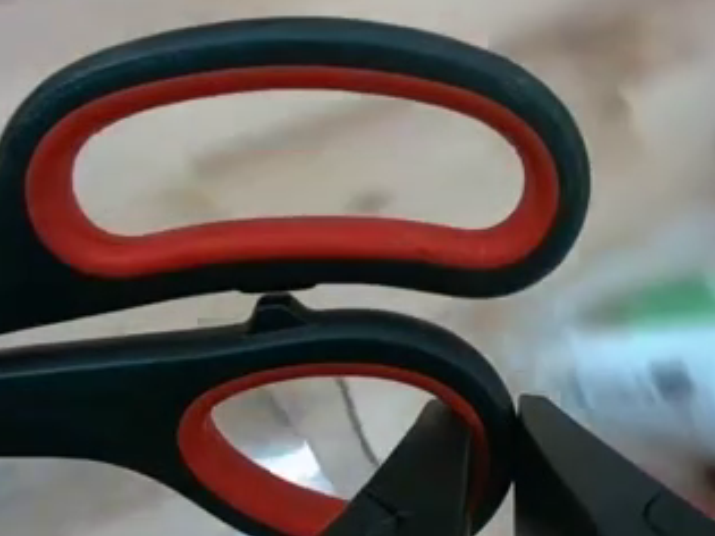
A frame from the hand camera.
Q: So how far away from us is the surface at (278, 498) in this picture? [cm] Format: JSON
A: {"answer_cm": 10.7}
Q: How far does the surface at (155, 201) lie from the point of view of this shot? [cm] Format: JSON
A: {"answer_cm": 33.1}
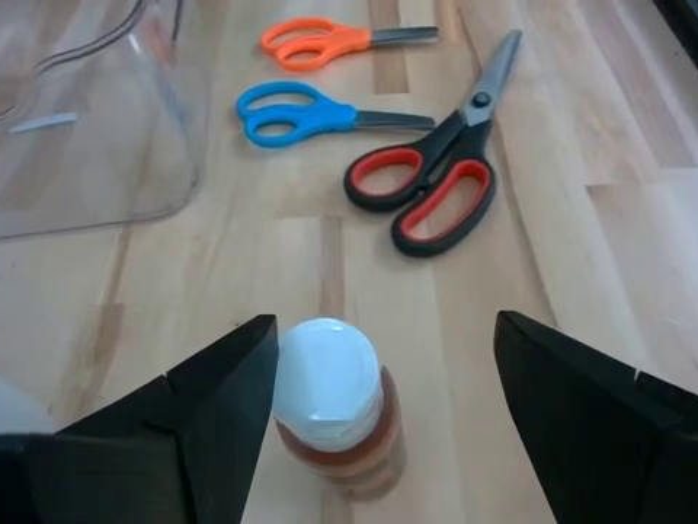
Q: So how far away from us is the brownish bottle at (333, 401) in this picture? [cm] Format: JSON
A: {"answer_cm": 10.7}
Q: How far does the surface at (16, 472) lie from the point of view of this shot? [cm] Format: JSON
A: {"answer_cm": 3.4}
